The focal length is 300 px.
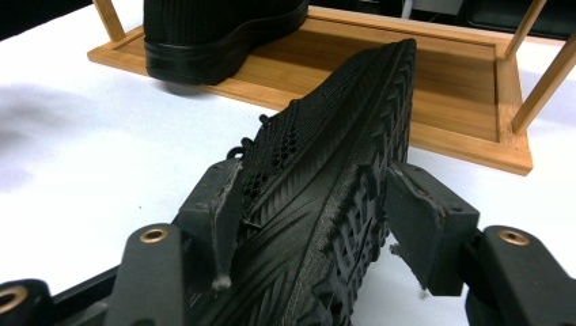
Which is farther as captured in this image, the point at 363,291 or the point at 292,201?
the point at 363,291

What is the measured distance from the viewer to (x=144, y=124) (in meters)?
0.271

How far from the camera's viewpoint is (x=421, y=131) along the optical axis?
9.53 inches

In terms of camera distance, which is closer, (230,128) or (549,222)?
(549,222)

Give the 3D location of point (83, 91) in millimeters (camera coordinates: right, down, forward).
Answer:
(-217, -76, 312)

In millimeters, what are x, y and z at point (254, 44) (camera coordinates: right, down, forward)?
(-39, -142, 352)

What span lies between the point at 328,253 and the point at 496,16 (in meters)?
1.302

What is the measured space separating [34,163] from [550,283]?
0.316 m

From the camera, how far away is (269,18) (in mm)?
342

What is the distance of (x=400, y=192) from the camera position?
86 millimetres

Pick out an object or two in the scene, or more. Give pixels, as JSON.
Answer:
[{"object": "black mesh sneaker", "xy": [338, 170]}]

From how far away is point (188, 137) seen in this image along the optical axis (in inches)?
10.12

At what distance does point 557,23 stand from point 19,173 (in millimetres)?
1399

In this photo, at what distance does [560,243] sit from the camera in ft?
0.594

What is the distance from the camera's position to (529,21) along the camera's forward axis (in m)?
0.291

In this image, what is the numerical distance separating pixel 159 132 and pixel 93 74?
15.2 centimetres

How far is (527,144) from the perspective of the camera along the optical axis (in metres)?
0.227

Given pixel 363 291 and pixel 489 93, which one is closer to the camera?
pixel 363 291
